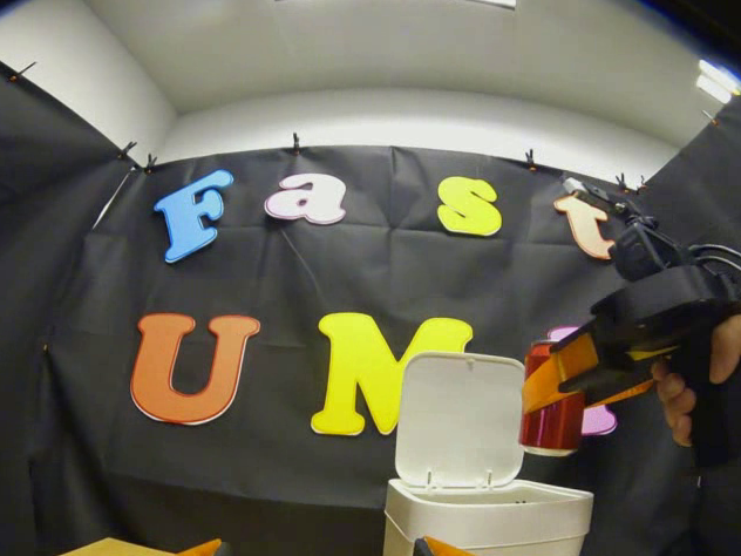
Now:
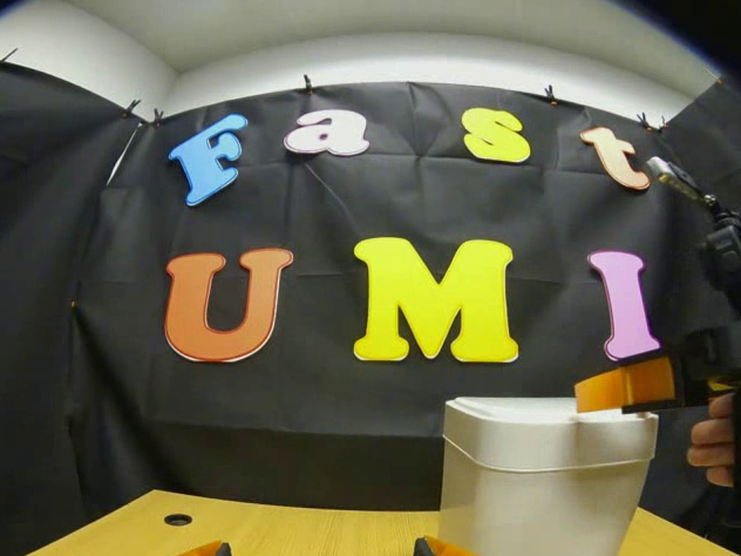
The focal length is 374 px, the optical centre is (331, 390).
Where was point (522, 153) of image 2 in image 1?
[493, 225]
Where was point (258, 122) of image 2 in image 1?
[243, 181]
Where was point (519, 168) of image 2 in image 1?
[489, 241]
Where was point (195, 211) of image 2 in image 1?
[172, 269]
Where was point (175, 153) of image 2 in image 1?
[161, 204]
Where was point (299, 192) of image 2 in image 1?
[272, 260]
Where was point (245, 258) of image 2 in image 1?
[214, 323]
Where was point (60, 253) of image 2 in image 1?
[40, 295]
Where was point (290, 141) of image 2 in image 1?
[270, 204]
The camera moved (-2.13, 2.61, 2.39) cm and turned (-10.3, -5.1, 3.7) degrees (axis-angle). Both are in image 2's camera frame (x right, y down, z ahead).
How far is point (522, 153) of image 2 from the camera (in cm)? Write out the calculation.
Same point in image 1: (493, 225)
Lens distortion: too large to triangulate
Depth ≈ 69.0 cm
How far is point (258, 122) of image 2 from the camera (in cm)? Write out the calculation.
Same point in image 1: (243, 181)
Lens distortion: too large to triangulate
Depth ≈ 77.7 cm
